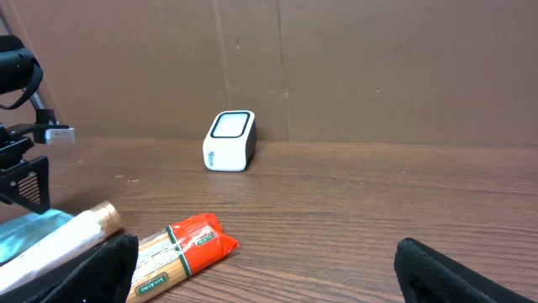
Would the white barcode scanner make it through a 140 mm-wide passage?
Yes.

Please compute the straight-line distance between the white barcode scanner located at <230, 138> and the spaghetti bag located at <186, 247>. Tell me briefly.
roughly 261 mm

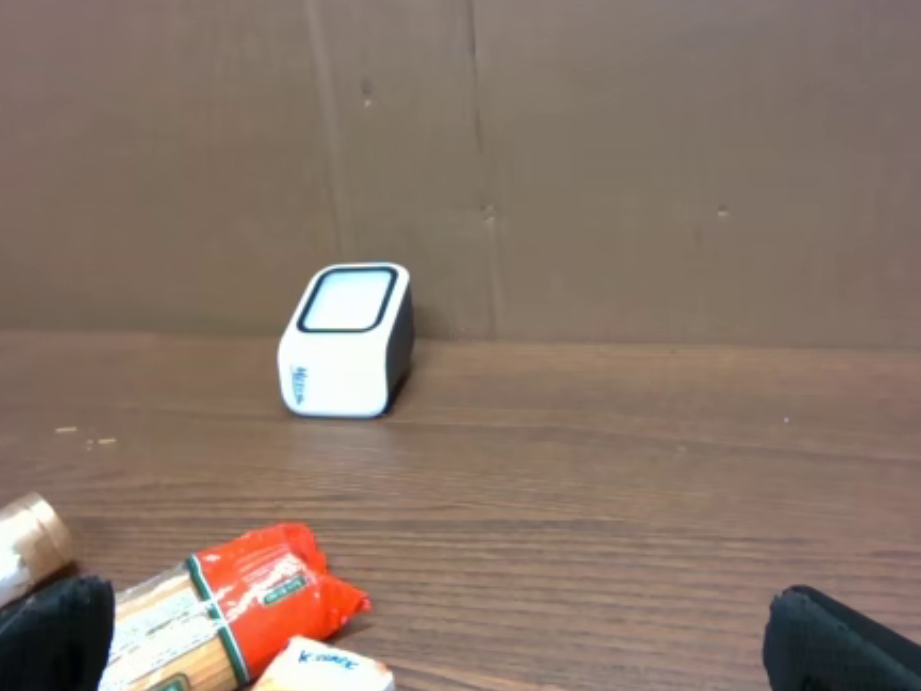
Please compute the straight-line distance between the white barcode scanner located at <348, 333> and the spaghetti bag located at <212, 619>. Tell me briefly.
roughly 267 mm

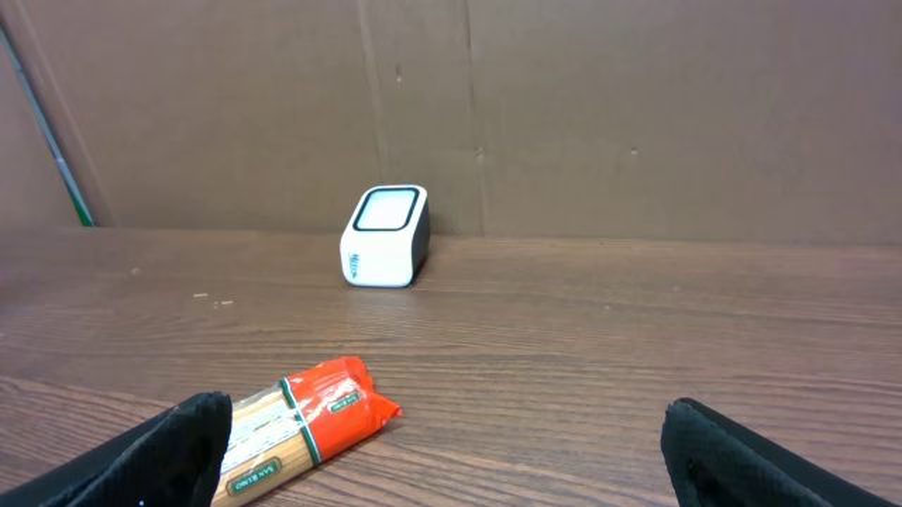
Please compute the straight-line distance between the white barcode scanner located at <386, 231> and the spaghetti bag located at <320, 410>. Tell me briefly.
roughly 258 mm

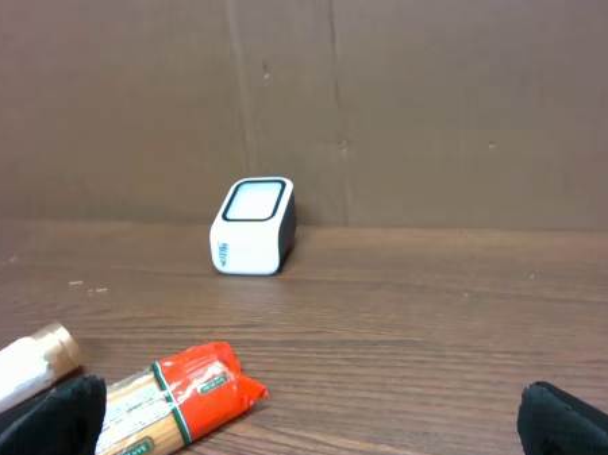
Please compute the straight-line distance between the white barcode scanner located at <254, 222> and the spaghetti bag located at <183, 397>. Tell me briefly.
roughly 262 mm

